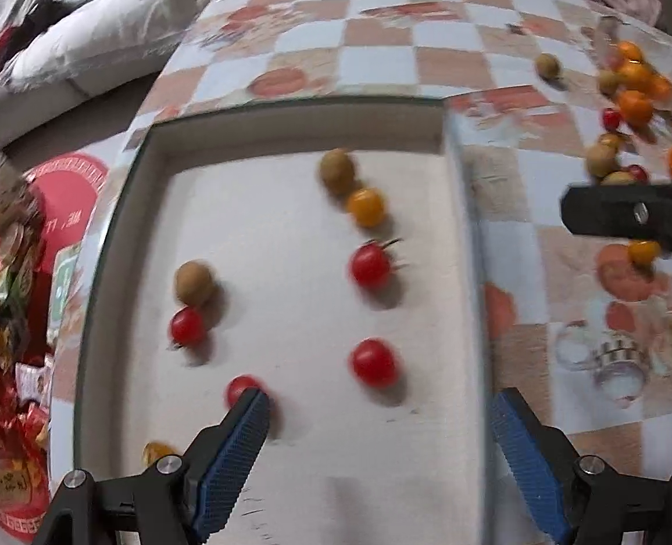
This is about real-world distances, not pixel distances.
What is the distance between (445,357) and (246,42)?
34.5 centimetres

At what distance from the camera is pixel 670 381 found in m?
0.14

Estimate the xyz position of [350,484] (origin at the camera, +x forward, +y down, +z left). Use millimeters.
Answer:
(149, 100, -4)

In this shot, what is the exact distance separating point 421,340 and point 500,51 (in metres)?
0.28

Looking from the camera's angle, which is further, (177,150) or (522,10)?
(522,10)

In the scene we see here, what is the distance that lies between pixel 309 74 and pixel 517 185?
18.8 centimetres

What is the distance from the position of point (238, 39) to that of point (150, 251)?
0.25m

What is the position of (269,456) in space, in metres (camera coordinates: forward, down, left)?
(0.158, 0.089, 0.035)

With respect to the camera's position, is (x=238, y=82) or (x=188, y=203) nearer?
(x=188, y=203)

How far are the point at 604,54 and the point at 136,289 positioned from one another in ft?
1.47

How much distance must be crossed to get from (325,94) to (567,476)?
27.6 cm

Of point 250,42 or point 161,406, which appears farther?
point 250,42

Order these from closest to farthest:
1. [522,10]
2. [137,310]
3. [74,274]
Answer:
[137,310]
[74,274]
[522,10]

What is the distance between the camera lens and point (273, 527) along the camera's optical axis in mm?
143

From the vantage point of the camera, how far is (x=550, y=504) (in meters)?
0.06

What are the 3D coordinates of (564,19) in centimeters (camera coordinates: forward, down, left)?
(29.5, -32.8, -26.7)

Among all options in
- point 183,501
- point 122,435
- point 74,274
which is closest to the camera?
point 183,501

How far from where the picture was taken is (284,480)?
15.3 cm

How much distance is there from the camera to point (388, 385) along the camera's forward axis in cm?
16.6

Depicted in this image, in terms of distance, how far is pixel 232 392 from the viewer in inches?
6.15

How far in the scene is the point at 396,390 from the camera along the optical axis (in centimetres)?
16.5

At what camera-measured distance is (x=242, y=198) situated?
0.22 metres

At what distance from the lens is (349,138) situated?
0.753ft
